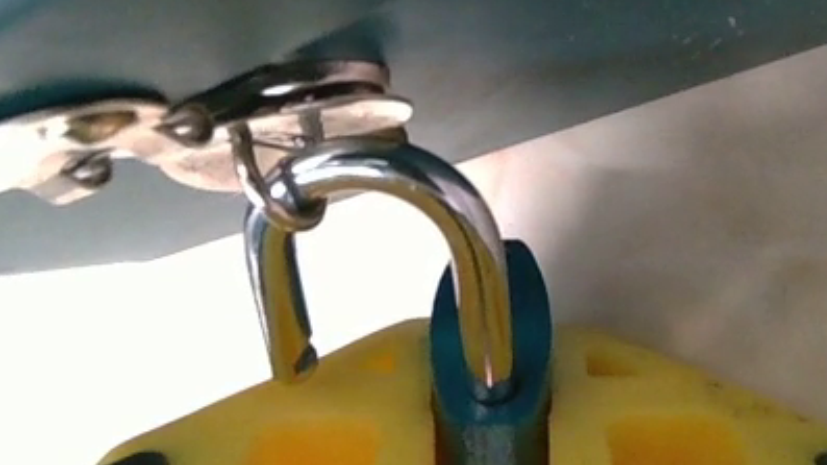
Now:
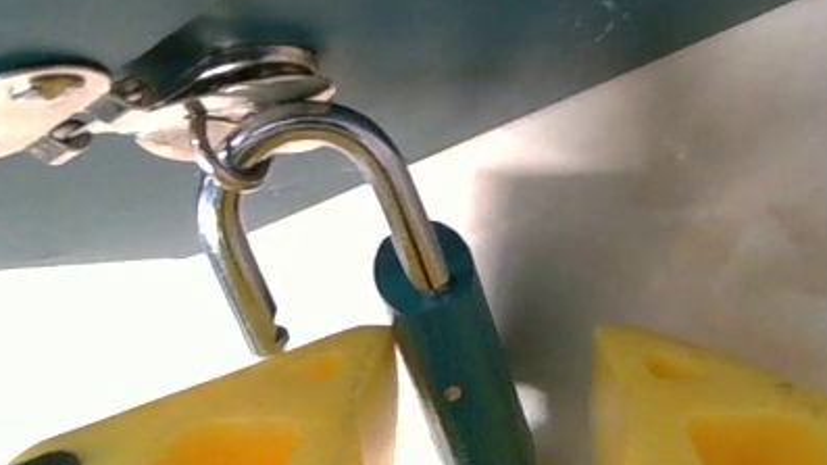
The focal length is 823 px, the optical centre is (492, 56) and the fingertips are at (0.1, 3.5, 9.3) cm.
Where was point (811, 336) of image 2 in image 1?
out of view
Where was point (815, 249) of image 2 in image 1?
out of view
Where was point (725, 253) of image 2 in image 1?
out of view
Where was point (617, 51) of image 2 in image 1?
[735, 63]
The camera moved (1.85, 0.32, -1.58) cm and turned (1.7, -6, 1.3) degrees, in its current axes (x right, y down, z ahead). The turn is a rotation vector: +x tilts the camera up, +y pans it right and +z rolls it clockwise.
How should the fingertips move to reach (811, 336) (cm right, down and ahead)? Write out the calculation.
Same point in image 1: out of view, so can't triangulate
Depth by eye: about 8.6 cm
Right of the camera = (x - centre x) * depth / focal length = (811 - 492) * 8.6 / 823 = 3.3 cm
Down from the camera = (y - centre y) * depth / focal length = (336 - 56) * 8.6 / 823 = 2.9 cm
From the fingertips = (right, down, depth) - fingertips = (3.3, 2.9, 8.6) - (0.1, 3.5, 9.3) = (3.2, -0.6, -0.7) cm
Would closing now pinch that exact spot? maybe
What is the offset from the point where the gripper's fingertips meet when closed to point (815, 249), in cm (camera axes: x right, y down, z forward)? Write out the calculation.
Same point in image 1: out of view, so can't triangulate
Depth by eye: about 8.7 cm
Right of the camera = (x - centre x) * depth / focal length = (815 - 492) * 8.7 / 823 = 3.4 cm
Down from the camera = (y - centre y) * depth / focal length = (249 - 56) * 8.7 / 823 = 2.0 cm
From the fingertips = (right, down, depth) - fingertips = (3.4, 2.0, 8.7) - (0.1, 3.5, 9.3) = (3.3, -1.5, -0.6) cm
Would closing now pinch that exact spot? maybe
